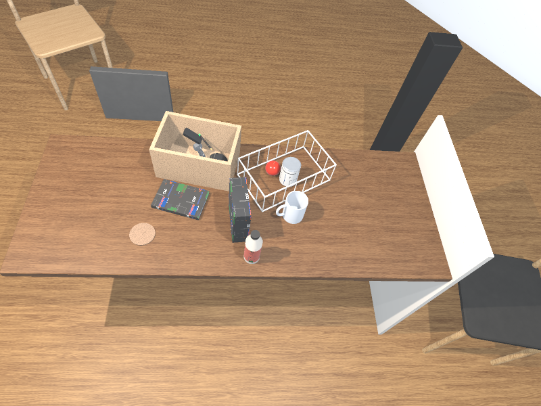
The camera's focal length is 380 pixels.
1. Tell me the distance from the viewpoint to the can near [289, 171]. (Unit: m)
1.48m
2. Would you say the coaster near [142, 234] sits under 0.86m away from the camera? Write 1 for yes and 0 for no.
0
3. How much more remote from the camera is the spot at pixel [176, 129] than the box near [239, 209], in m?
0.28m
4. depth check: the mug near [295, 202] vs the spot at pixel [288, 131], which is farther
the spot at pixel [288, 131]
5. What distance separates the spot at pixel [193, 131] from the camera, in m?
1.54m
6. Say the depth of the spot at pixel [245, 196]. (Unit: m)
1.29m
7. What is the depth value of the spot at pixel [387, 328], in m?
1.99m
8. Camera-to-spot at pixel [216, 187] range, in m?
1.52m
